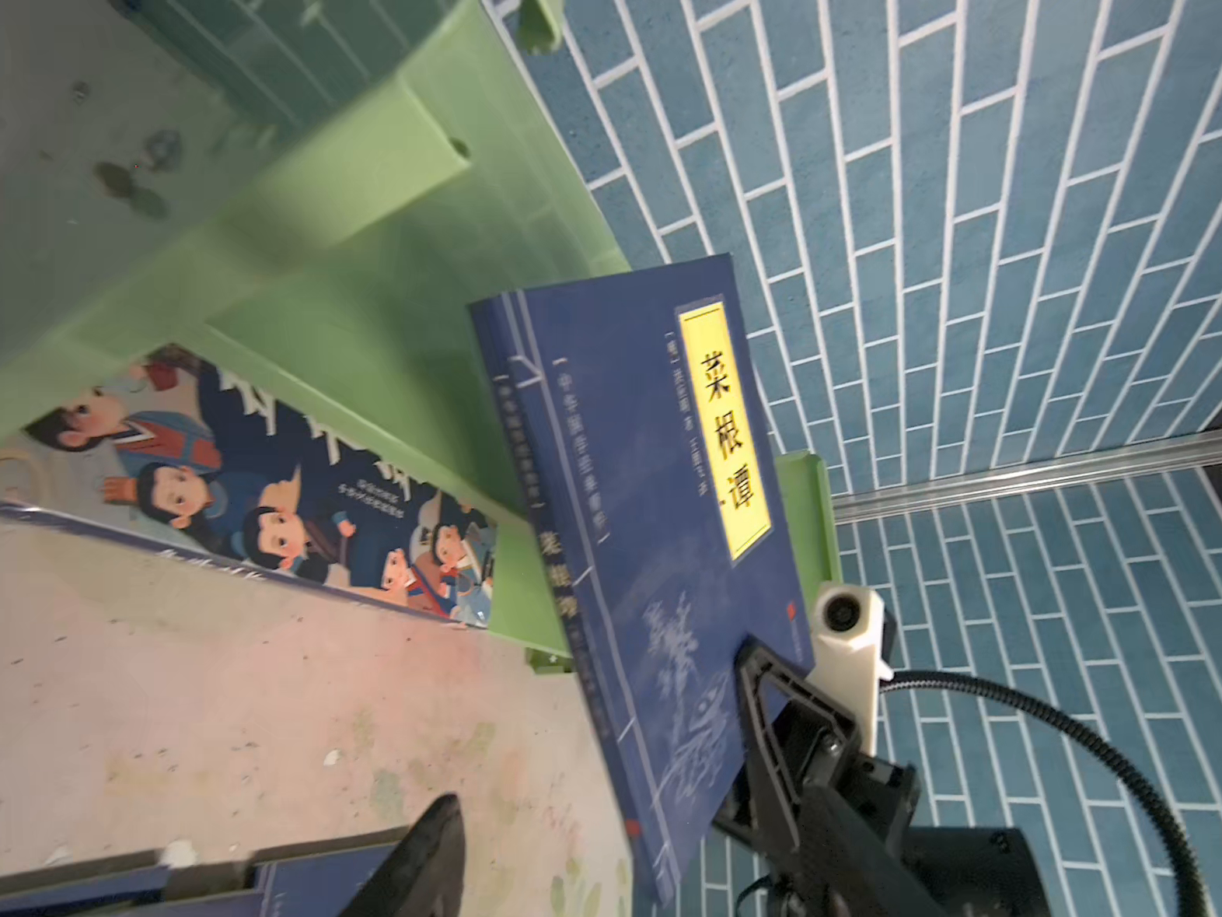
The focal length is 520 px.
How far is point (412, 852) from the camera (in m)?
0.078
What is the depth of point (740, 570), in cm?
21.9
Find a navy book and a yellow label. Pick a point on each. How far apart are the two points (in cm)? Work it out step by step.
Navy book: at (617, 361), depth ≈ 16.2 cm
Yellow label: at (706, 328), depth ≈ 20.3 cm
Difference in the image plane ≈ 4.1 cm
Depth difference = 20.3 − 16.2 = 4.1 cm
Total distance = √(difference in the image plane² + depth difference²) = √(4.1² + 4.1²) = 5.8 cm
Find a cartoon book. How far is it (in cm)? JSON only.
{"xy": [172, 461], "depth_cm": 20.2}
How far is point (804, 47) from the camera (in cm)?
36.5
